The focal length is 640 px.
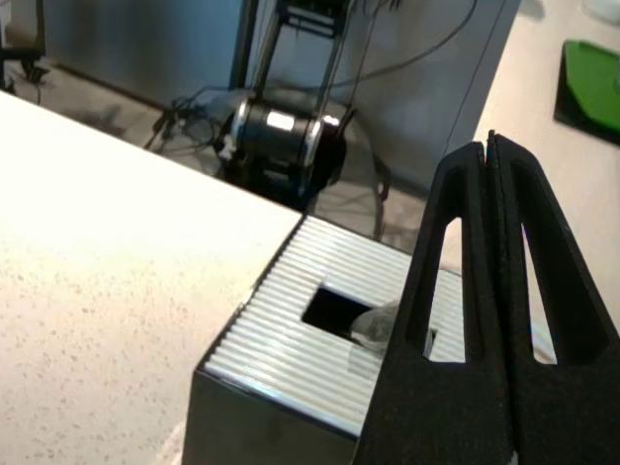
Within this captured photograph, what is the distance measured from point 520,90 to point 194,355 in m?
0.638

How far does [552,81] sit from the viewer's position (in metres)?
0.943

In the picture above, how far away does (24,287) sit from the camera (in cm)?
50.9

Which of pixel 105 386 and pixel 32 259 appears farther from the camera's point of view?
pixel 32 259

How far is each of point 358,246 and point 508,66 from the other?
0.685 m

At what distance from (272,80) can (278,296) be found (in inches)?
50.26

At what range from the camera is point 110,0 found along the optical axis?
72.36 inches

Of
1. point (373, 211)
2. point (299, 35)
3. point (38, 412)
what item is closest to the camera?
point (38, 412)

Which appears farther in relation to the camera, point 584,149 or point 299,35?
point 299,35

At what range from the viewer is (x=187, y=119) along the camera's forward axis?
165.8 cm

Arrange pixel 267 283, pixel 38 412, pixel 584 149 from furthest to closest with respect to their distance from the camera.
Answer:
pixel 584 149 > pixel 38 412 > pixel 267 283

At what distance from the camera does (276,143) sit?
1390 mm

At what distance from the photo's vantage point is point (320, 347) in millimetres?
330

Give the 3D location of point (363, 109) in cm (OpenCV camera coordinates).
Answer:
(15.4, -34.4, 178.1)

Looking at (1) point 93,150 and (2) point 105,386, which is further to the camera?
(1) point 93,150

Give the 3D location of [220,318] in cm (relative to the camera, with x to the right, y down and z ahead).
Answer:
(-6.4, 6.4, 51.3)

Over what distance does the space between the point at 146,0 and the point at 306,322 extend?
1651 millimetres

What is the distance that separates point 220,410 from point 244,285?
225 mm

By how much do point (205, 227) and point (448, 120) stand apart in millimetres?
1230

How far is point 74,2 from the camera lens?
1.896 meters

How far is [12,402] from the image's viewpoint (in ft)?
1.475

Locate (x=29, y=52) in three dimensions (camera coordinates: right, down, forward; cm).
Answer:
(-80.2, -53.0, 202.4)

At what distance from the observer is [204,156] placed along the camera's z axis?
159.1 centimetres
